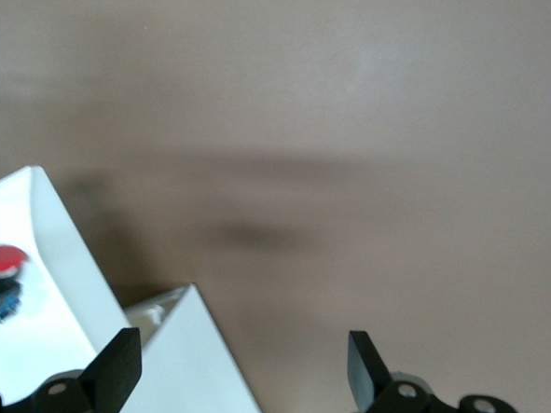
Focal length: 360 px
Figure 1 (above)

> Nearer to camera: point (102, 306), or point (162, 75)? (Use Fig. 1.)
point (102, 306)
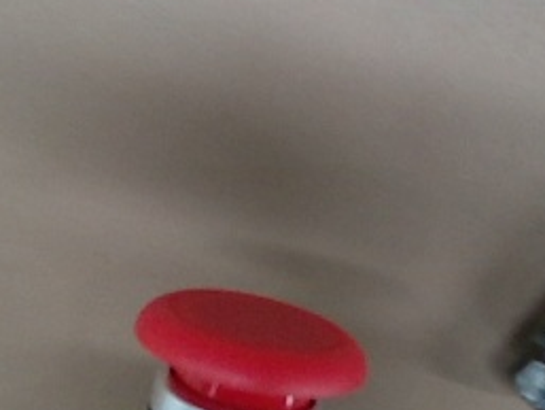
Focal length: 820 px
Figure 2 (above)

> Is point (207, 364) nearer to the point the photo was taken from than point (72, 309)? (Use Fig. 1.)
no
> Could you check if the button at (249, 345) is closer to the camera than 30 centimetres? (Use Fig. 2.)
yes
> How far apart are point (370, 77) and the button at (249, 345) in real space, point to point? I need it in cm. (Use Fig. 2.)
around 9.9 centimetres
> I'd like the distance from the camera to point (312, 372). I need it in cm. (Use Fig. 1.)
around 53.2 centimetres
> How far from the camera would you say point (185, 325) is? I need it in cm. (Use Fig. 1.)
around 44.7 centimetres
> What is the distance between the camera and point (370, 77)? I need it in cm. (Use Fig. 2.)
around 21.5 centimetres
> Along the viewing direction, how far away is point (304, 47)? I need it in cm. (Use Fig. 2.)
around 21.3 centimetres
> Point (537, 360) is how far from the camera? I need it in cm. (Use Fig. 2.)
around 21.7 centimetres
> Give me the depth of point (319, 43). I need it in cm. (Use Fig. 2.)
around 21.2 centimetres
